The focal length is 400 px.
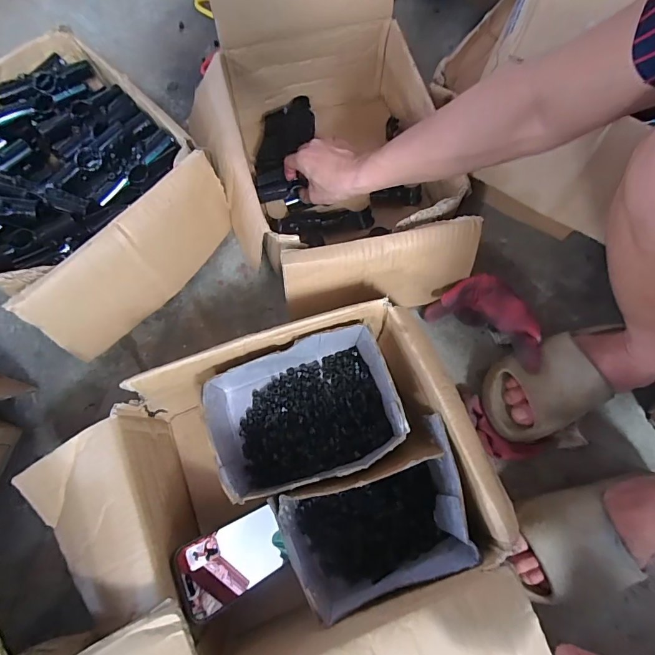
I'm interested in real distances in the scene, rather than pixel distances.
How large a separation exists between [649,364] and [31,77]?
90.4 centimetres

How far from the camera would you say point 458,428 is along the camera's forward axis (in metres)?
0.414

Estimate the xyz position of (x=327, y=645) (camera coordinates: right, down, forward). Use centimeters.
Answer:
(0.0, 28.5, 35.6)

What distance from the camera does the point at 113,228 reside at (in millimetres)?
484

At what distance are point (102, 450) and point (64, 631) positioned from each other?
0.728 feet

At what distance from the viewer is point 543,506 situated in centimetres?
47.0

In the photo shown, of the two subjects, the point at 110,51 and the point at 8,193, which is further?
the point at 110,51

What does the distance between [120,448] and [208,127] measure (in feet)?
1.426

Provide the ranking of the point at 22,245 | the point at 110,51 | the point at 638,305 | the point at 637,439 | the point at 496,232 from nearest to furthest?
the point at 638,305 < the point at 22,245 < the point at 637,439 < the point at 496,232 < the point at 110,51

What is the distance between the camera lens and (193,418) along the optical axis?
0.527 meters

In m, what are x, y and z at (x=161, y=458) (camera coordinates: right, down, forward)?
(-0.196, 0.155, 0.468)

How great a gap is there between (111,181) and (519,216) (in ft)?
2.036

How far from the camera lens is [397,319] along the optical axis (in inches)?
17.83

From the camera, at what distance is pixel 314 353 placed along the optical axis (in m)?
0.547

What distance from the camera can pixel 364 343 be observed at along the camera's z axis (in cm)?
53.2

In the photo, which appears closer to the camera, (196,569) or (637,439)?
(196,569)

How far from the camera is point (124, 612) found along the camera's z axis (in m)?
0.378

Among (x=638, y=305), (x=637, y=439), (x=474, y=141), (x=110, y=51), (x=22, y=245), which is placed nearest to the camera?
(x=638, y=305)

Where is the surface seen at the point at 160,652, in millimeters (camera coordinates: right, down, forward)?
(-135, 263, 321)

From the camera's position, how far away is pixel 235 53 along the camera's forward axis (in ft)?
1.902

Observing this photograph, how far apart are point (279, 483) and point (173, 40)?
2.789ft

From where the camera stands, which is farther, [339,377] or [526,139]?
[339,377]

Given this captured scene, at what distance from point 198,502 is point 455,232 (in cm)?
46.3
